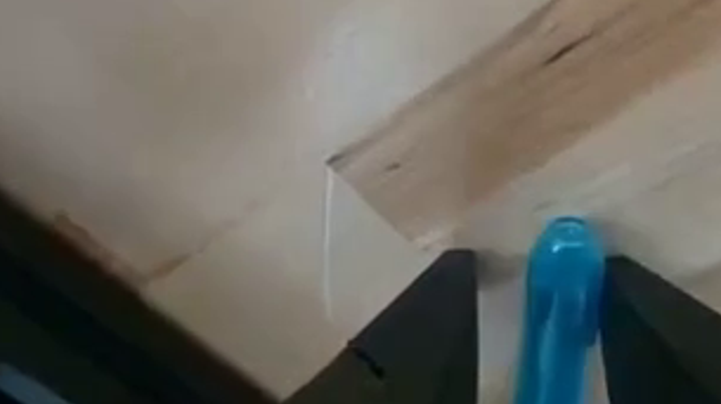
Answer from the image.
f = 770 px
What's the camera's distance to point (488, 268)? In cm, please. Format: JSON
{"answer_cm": 10.8}

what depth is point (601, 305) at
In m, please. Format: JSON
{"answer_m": 0.101}

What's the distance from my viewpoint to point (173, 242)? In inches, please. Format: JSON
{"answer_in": 4.7}

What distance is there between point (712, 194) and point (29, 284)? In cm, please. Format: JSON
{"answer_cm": 9.7}

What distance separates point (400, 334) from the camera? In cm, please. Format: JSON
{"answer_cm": 8.1}

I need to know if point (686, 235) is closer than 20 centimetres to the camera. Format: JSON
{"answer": true}

